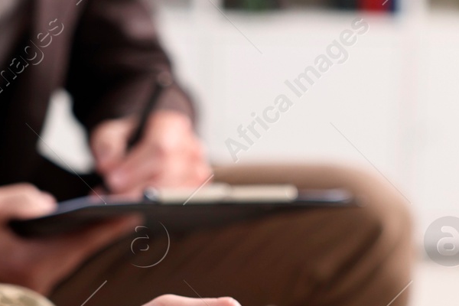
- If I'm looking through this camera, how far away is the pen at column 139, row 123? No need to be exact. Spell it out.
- one hundred sixty-one centimetres
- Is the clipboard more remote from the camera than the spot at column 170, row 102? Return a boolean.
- false
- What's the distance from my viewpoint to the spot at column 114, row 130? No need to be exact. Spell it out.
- one hundred sixty-one centimetres
